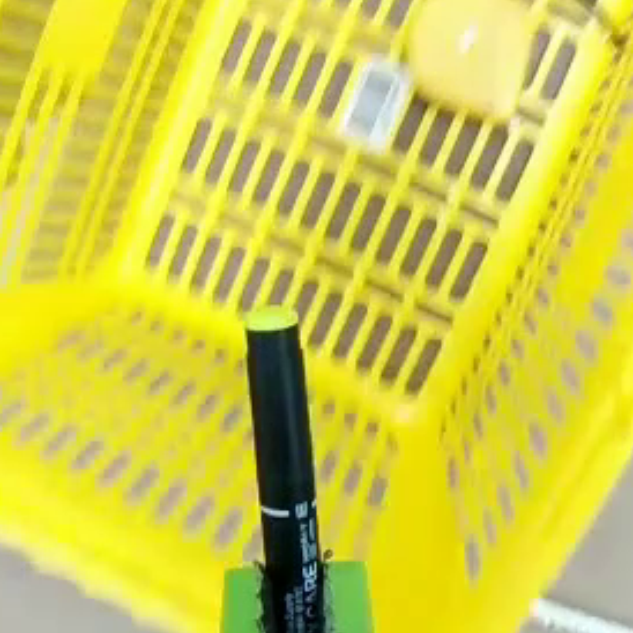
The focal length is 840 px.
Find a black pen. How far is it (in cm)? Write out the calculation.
Pixel: (287, 546)
Endpoints: (262, 590), (325, 585)
Apparent span = sqrt((325 - 262)^2 + (590 - 585)^2) = 63 px
Actual span ≈ 1.0 cm
Depth = focal length * actual span / apparent span = 840 * 1.0 / 63 = 13.3 cm
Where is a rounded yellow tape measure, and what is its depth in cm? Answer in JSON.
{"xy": [470, 49], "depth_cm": 35.3}
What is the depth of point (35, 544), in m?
0.280
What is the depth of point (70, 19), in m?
0.304
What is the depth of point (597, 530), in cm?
42.0
